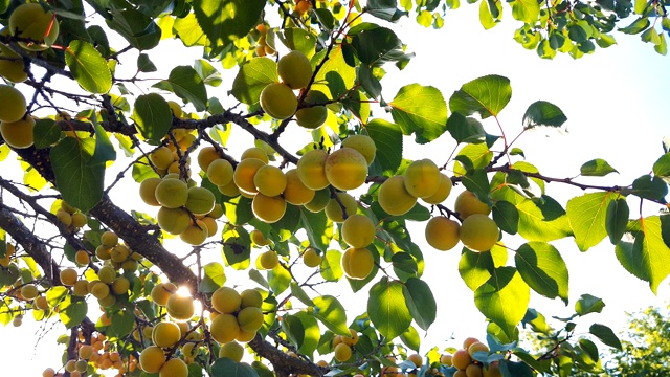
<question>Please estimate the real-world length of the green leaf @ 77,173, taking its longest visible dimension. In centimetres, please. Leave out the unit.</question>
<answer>7.6</answer>
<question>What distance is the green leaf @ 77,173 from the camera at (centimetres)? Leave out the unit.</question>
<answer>57.6</answer>
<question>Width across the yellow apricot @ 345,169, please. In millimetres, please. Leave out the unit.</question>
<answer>38</answer>
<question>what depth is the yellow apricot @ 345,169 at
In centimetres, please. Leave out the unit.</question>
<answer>47.8</answer>
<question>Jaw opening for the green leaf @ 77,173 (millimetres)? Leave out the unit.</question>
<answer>51</answer>
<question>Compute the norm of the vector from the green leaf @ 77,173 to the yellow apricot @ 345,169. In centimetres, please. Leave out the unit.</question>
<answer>28.6</answer>
